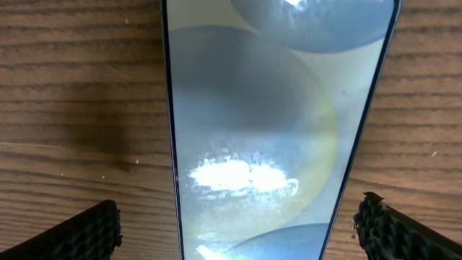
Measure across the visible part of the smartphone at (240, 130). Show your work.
Physical size ≈ 7.6 cm
Edges: (170, 130), (361, 130)
Size in the image = 361 − 170 = 191 px
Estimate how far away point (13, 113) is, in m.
0.098
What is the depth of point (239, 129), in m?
0.093
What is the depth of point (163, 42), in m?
0.085
